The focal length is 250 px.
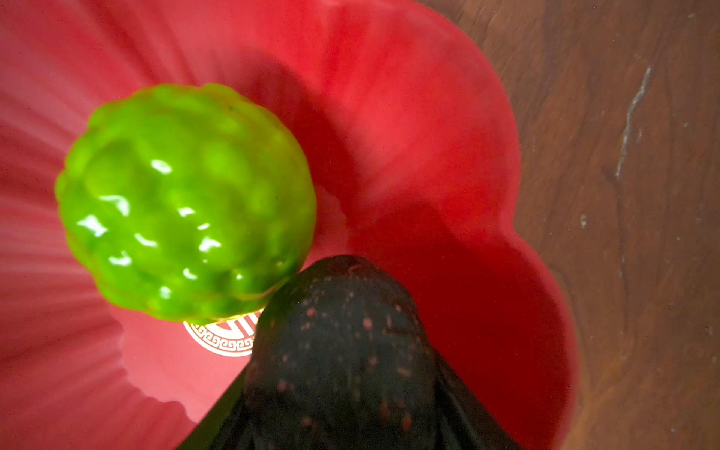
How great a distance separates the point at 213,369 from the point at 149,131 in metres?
0.115

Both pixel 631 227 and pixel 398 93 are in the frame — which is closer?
pixel 398 93

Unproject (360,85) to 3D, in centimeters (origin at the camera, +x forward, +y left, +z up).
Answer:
(9.5, -0.6, 4.7)

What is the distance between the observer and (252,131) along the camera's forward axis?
80 millimetres

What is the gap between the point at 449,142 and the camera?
8.6 centimetres

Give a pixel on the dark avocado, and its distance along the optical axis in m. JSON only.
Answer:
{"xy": [343, 335], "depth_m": 0.063}

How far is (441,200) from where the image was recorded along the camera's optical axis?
94 millimetres

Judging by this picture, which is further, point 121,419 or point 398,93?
point 121,419

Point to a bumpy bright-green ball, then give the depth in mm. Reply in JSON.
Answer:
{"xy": [186, 202], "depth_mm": 66}

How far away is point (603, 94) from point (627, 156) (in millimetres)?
31

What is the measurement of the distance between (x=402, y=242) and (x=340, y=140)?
0.050 m

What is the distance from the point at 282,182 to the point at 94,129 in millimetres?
55

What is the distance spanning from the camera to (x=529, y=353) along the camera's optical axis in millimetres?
81

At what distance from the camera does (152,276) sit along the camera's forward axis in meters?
0.069

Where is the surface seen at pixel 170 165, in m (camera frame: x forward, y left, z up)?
(0.067, 0.046, 0.013)

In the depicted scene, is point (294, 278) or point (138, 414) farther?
point (138, 414)

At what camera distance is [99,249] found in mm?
68

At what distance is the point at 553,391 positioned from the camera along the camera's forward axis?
0.077 m

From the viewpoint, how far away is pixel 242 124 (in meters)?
0.078
